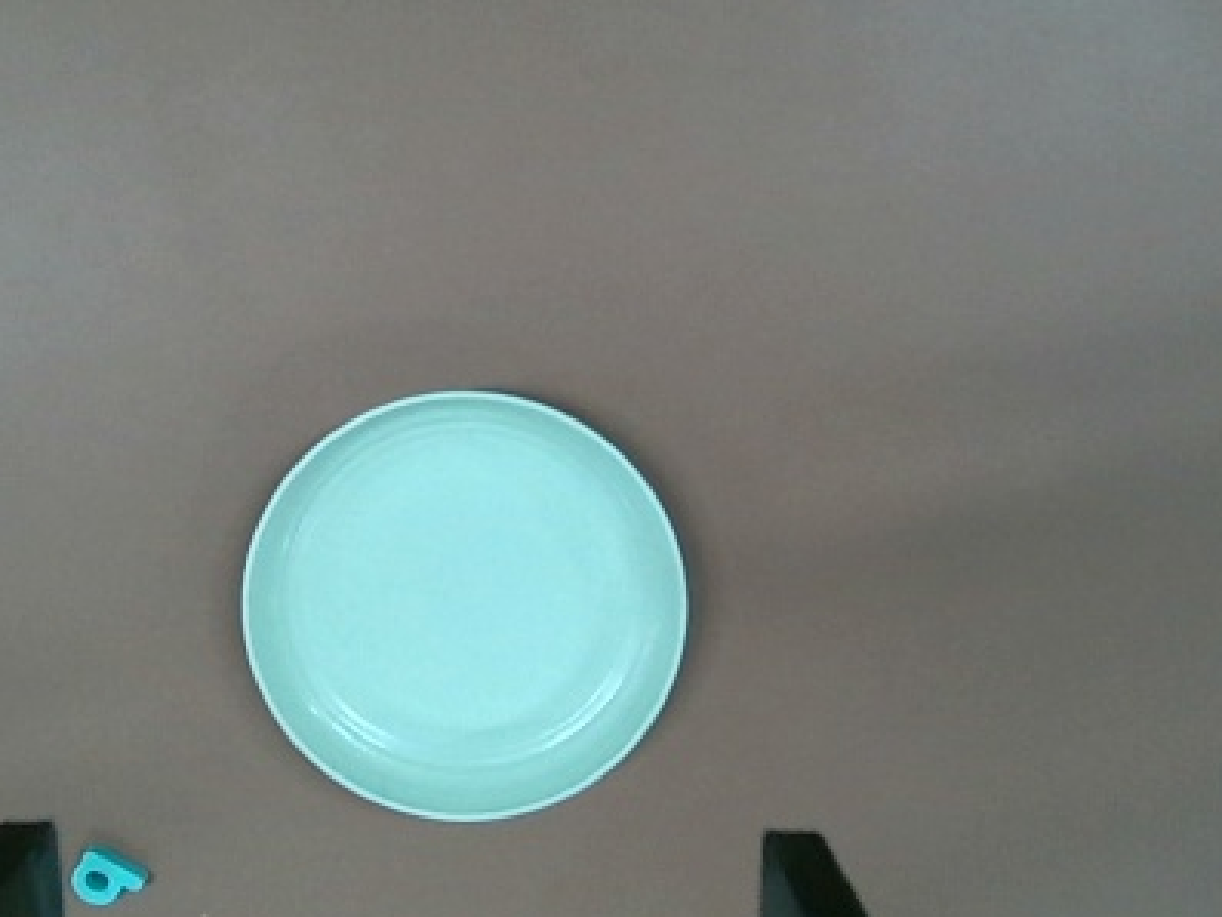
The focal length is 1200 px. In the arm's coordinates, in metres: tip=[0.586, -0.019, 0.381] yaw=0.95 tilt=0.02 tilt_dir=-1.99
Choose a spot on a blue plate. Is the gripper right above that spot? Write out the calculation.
Blue plate: at (463, 604)
Spot straight below the gripper: (485, 455)
Offset right in the image: about -0.011 m
Offset up in the image: about -0.071 m
Image right, in the arm's axes = (cos(yaw), sin(yaw)) = (cos(0.95), sin(0.95)) = (0.582, 0.813)
Image up, in the arm's axes = (-sin(yaw), cos(yaw)) = (-0.813, 0.582)
Move = offset right * image right + offset up * image up = -0.011 * (0.582, 0.813) + (-0.071) * (-0.813, 0.582) = (0.051, -0.050) m
New position = tip + move = (0.586, -0.019) + (0.051, -0.050) = (0.637, -0.069) m
Distance to move = sqrt(0.051^2 + (-0.050)^2) = 0.071 m
Lined up (within 0.02 m)? 0.071 >= 0.02, so no
